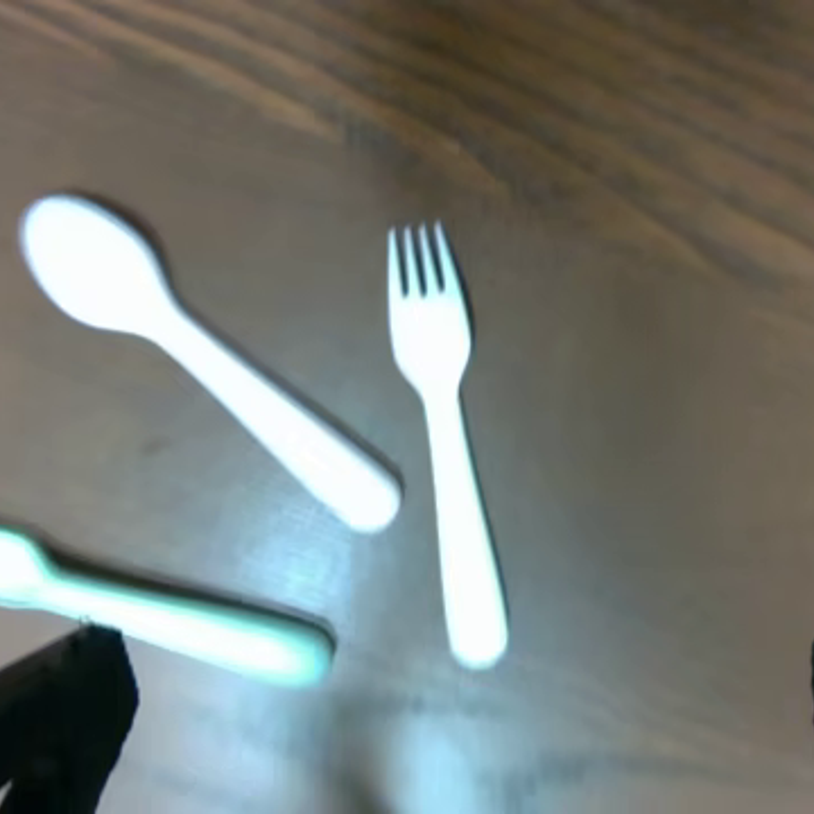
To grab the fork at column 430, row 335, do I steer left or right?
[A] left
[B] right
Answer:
[A]
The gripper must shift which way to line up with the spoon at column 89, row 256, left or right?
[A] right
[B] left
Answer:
[B]
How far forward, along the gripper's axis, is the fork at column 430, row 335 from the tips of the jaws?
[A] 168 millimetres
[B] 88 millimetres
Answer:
[A]
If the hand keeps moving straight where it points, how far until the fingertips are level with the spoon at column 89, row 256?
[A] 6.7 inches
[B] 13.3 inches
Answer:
[A]
